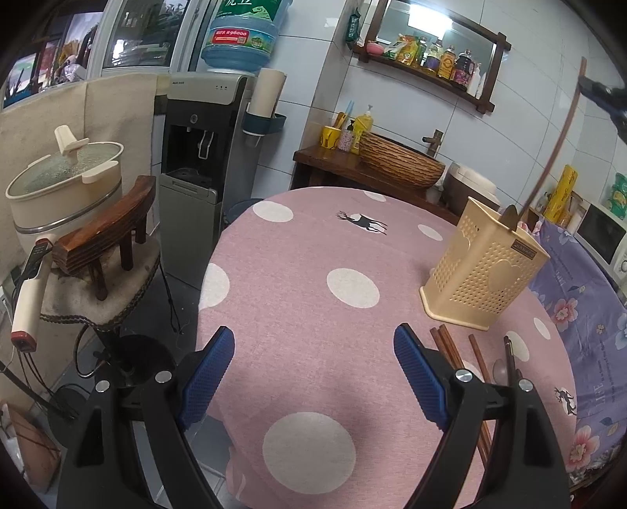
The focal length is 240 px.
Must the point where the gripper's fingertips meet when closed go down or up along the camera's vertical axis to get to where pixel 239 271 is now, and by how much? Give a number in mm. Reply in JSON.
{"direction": "up", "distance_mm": 25}

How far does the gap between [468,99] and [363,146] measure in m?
0.678

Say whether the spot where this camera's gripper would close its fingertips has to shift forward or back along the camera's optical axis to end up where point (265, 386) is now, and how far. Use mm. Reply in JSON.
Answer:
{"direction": "forward", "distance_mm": 41}

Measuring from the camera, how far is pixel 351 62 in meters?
0.915

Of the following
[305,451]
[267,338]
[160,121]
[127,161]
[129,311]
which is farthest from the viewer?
[160,121]

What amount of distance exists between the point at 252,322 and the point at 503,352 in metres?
0.361

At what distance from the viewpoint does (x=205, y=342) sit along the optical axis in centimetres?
18.6

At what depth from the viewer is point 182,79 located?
21.23 inches

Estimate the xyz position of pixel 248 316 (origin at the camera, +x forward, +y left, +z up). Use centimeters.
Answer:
(22.2, 6.4, -5.1)

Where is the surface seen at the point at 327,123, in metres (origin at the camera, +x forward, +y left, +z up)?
(1.063, -0.067, 0.700)

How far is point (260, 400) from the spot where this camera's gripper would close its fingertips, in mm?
88

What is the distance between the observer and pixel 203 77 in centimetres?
53.3

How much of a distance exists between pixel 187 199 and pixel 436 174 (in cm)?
97.0

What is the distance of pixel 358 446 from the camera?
0.146 meters

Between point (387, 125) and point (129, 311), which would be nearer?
point (129, 311)

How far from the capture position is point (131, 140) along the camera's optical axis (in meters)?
0.568

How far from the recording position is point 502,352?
0.866ft

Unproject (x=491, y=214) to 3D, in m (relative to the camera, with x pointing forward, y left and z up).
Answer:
(0.253, -0.236, 0.065)

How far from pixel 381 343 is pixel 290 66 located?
972mm

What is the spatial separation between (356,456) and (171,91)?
1017 millimetres

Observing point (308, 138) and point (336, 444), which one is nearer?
point (336, 444)

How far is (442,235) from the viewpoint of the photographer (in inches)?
21.47

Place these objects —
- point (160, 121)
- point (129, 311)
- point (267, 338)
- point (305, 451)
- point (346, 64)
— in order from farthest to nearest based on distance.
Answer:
point (346, 64) → point (160, 121) → point (129, 311) → point (267, 338) → point (305, 451)

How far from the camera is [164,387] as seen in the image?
0.198ft

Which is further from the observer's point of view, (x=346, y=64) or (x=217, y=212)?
(x=346, y=64)

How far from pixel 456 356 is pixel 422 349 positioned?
212 millimetres

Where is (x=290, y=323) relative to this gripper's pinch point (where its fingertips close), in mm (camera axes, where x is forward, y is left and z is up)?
(100, 23, -25)
